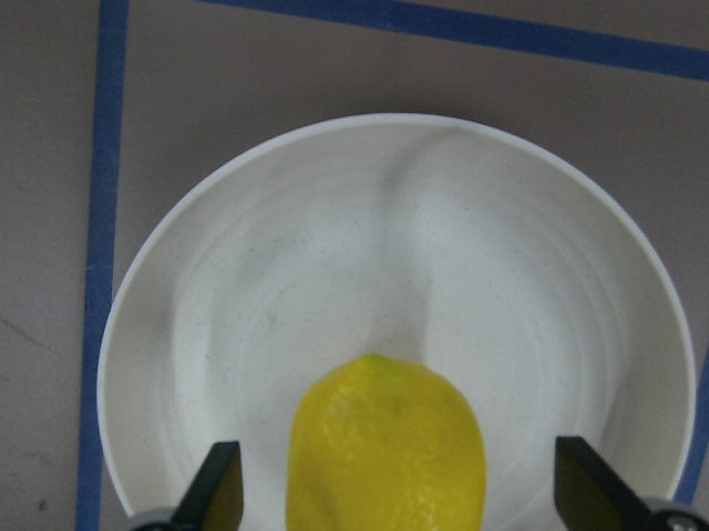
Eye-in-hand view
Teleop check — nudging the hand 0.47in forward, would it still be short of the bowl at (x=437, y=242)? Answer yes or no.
Yes.

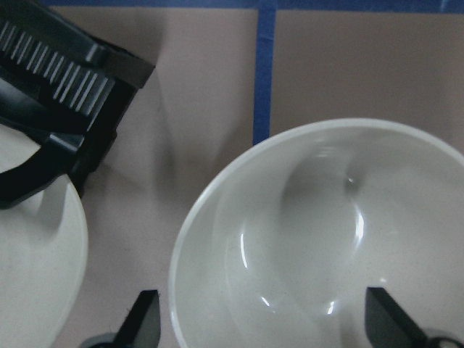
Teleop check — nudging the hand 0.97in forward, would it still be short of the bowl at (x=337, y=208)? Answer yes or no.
Yes.

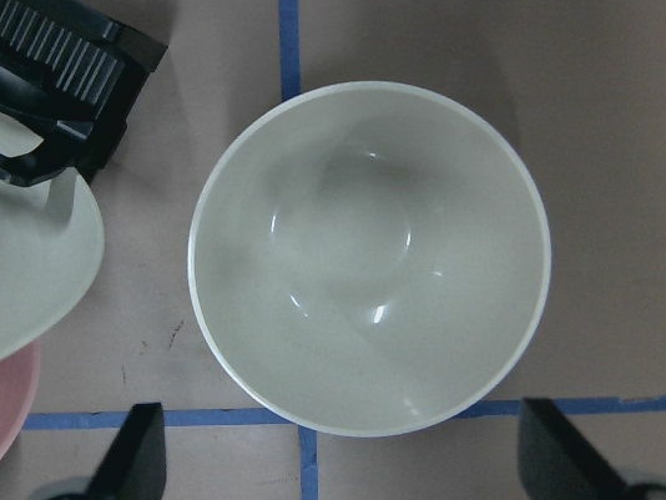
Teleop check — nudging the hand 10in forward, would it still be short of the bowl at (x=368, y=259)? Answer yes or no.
No.

